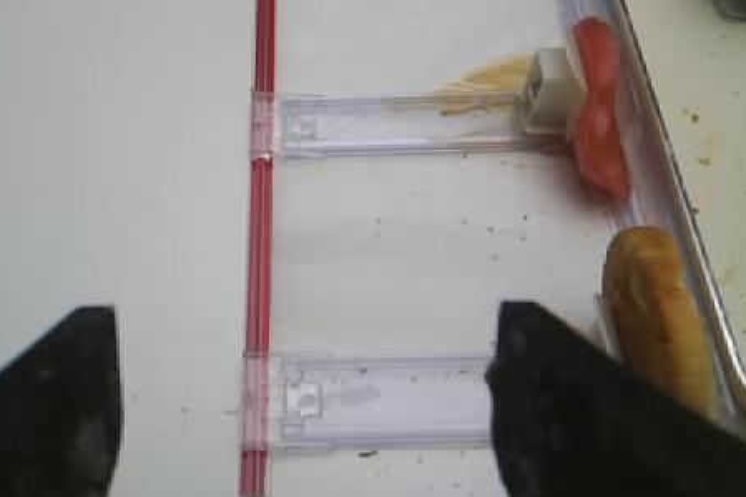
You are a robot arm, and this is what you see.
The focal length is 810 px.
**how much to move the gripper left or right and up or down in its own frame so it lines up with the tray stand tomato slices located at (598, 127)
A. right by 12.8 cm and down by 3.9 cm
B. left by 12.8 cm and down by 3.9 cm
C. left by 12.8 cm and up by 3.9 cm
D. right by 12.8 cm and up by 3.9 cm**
A. right by 12.8 cm and down by 3.9 cm

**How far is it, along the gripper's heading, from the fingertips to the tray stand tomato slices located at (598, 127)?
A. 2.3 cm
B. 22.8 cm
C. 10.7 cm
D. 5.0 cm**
B. 22.8 cm

